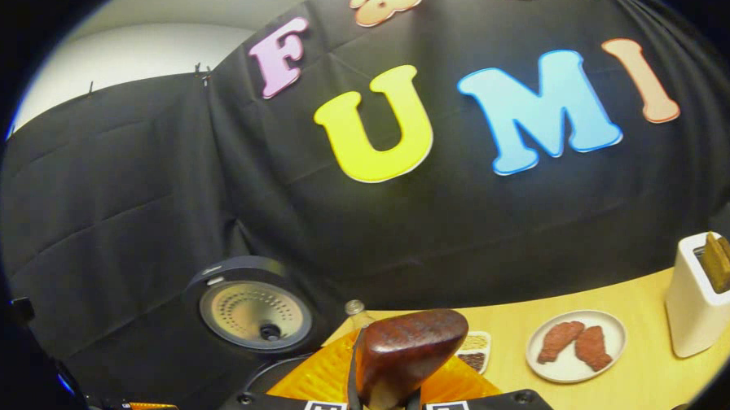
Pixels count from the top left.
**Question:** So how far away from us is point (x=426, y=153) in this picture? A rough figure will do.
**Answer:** 65 centimetres

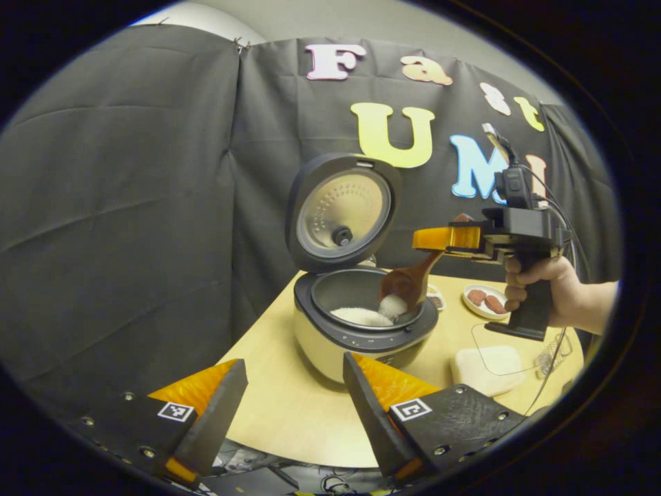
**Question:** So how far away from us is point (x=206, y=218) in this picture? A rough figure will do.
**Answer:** 74 centimetres

